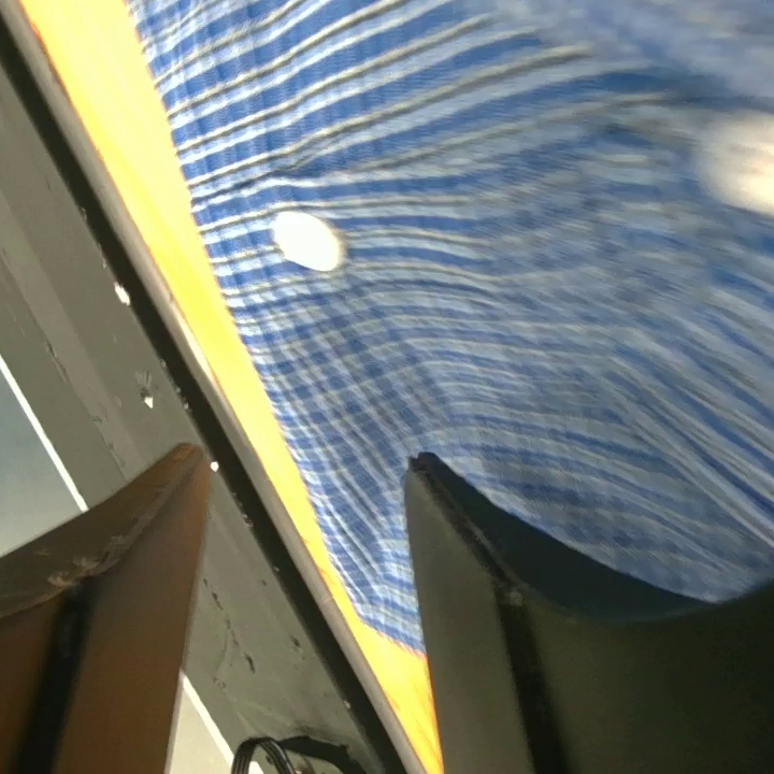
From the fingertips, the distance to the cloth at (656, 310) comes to 7.4 cm.
